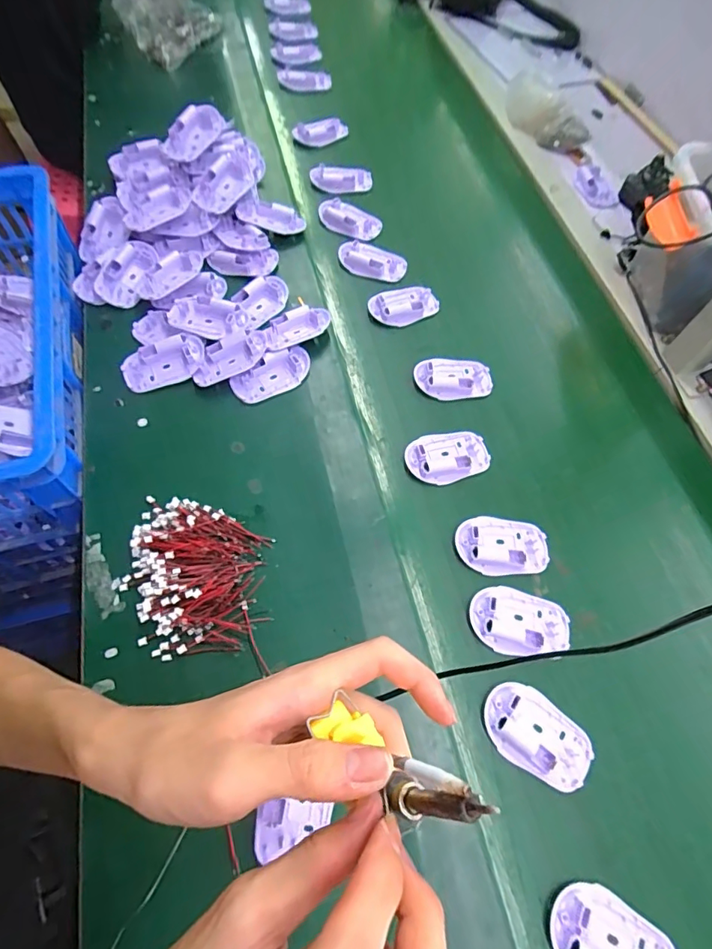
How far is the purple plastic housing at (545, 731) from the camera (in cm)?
42.6
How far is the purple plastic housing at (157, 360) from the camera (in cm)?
57.8
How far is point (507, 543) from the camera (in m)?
0.50
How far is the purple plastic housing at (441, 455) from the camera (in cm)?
55.3
